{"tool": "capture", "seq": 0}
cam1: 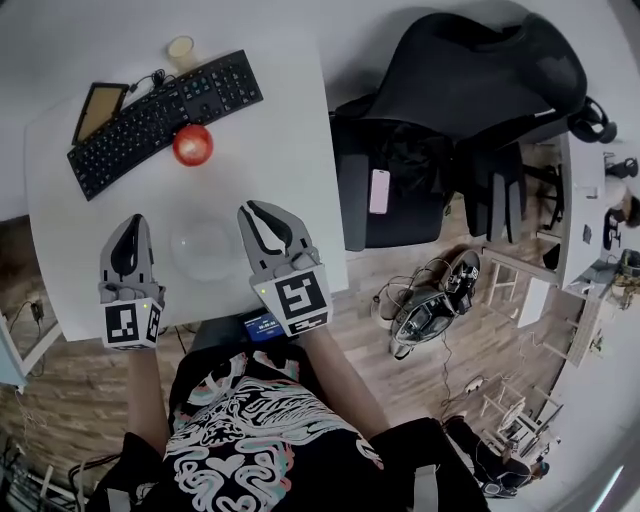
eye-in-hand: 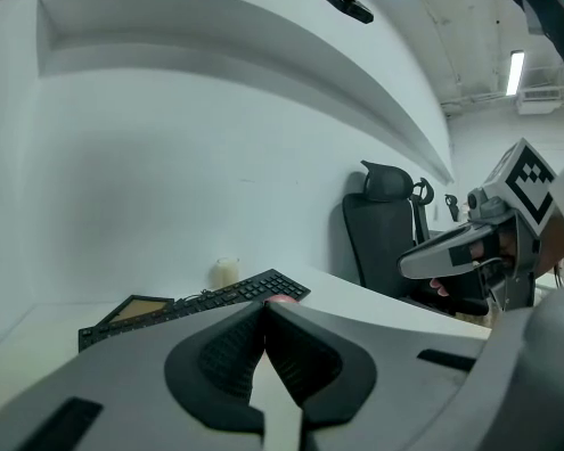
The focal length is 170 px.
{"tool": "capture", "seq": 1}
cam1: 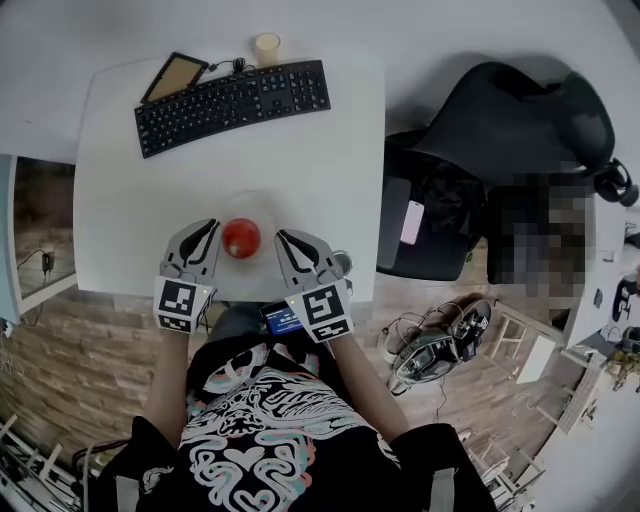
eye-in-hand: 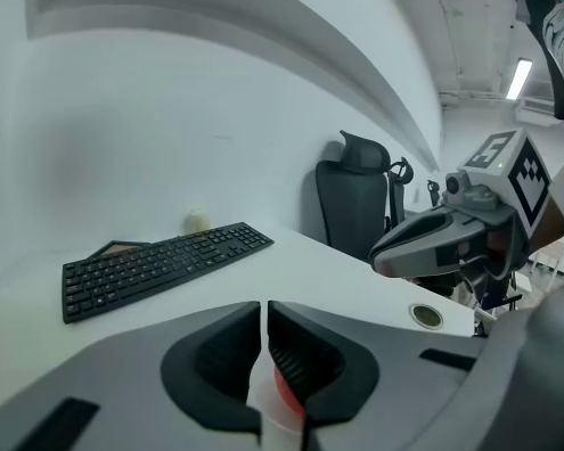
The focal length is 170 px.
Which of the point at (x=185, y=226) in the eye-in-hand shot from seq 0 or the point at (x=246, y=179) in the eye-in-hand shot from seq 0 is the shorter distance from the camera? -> The point at (x=185, y=226) in the eye-in-hand shot from seq 0.
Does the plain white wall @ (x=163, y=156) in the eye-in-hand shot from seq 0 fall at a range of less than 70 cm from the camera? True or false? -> True.
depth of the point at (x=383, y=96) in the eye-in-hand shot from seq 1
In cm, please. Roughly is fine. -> 86 cm.
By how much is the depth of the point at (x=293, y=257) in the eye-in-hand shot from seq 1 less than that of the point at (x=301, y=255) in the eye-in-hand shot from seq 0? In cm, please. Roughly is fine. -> 18 cm.
